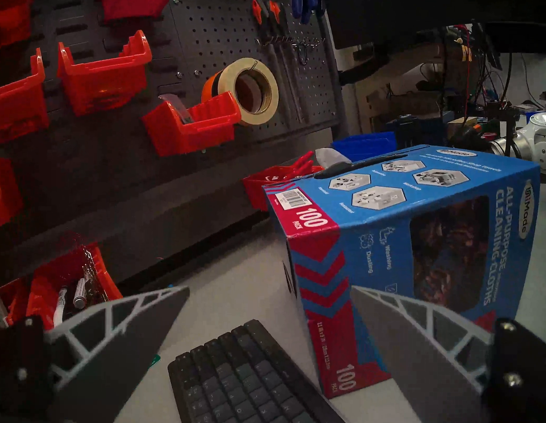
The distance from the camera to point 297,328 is 32.7 cm.
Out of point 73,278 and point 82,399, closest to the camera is point 82,399.
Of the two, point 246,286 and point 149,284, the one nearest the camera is point 246,286.
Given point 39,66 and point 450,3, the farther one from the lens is point 450,3.
